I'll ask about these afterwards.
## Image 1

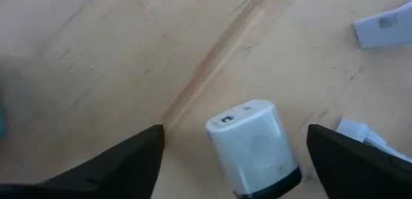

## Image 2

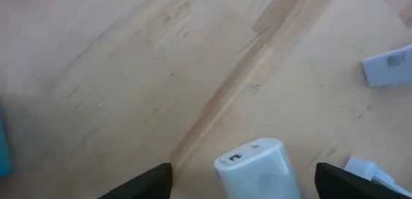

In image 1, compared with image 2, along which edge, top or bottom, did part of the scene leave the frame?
top
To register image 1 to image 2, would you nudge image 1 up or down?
down
